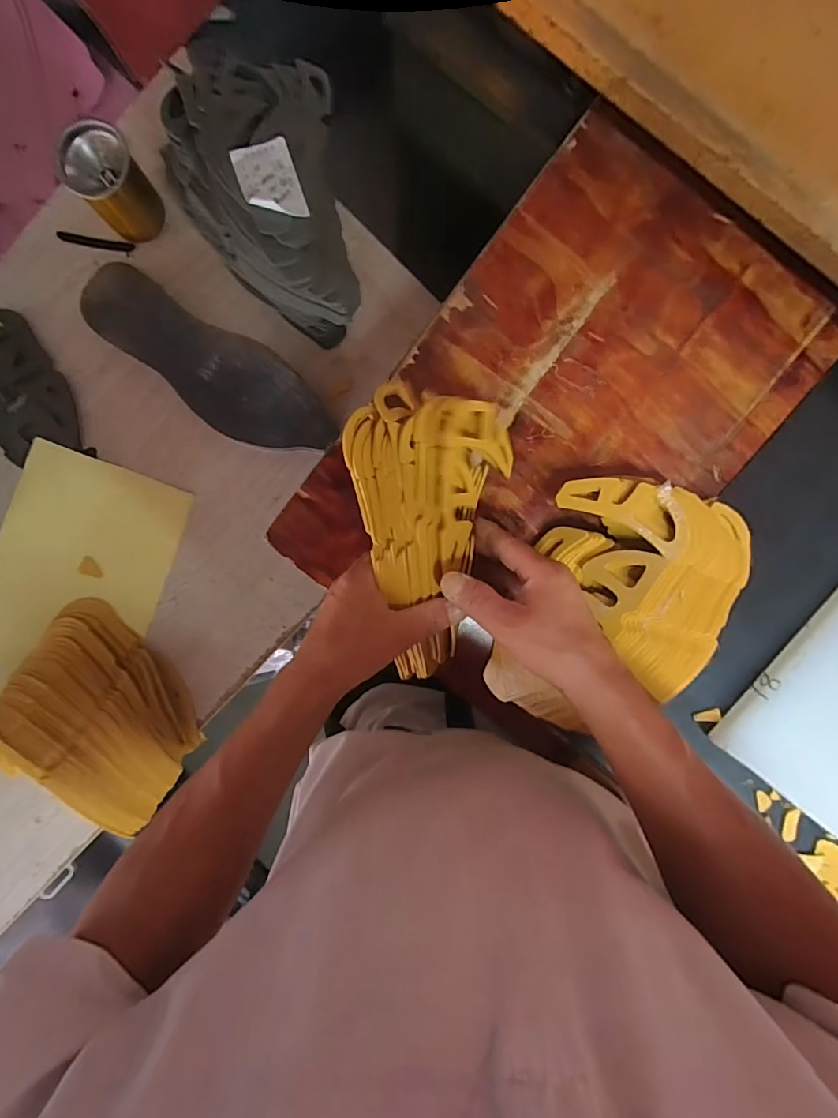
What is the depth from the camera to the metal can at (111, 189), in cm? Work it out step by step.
Edges: (74, 124), (147, 242)
True size across the view: about 15.3 cm
Size in pixels = sqrt((147 - 74)^2 + (242 - 124)^2) = 139 px
Focal length: about 490 px
Depth = focal length * true size / size in pixels = 490 * 15.3 / 139 = 53.9 cm
